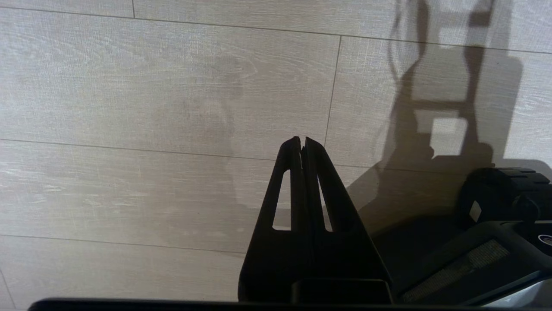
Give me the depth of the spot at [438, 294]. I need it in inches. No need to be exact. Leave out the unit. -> 11
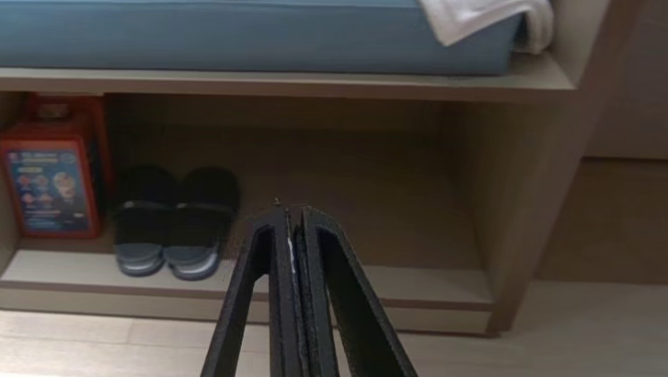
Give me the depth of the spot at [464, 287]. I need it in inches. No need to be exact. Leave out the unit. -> 38
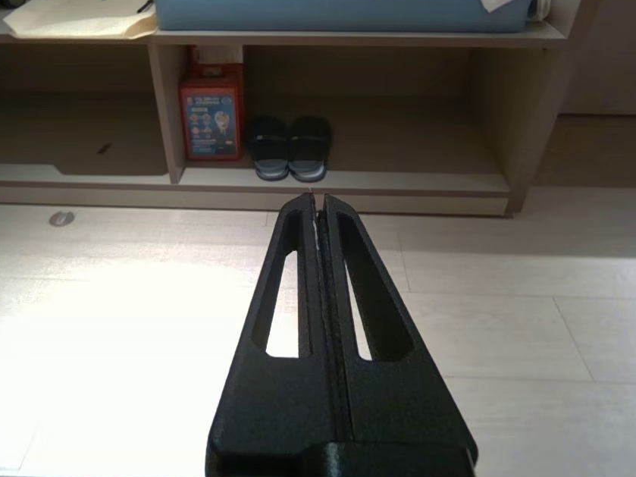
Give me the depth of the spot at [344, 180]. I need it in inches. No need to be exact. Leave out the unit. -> 47
